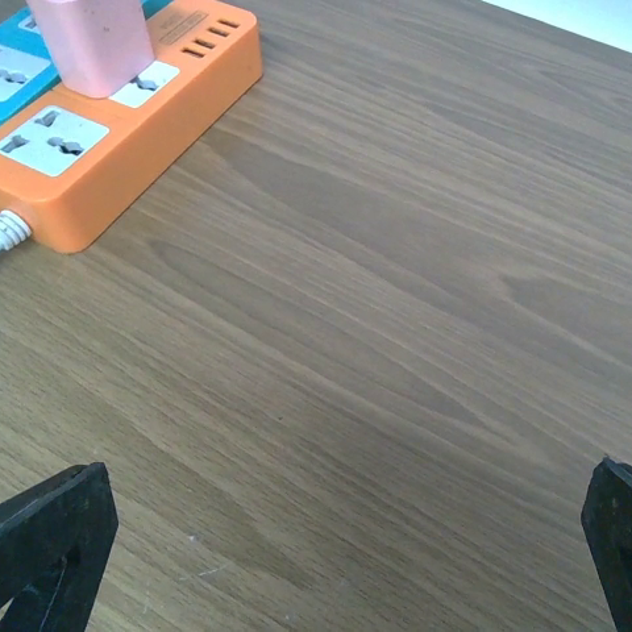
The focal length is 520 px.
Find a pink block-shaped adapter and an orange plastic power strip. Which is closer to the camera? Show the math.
Pink block-shaped adapter: at (88, 41), depth ≈ 20.8 cm
Orange plastic power strip: at (169, 111), depth ≈ 23.3 cm
Compare the depths: 20.8 < 23.3
Closer: pink block-shaped adapter
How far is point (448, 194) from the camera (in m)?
0.257
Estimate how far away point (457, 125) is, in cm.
28.5
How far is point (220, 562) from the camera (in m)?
0.163
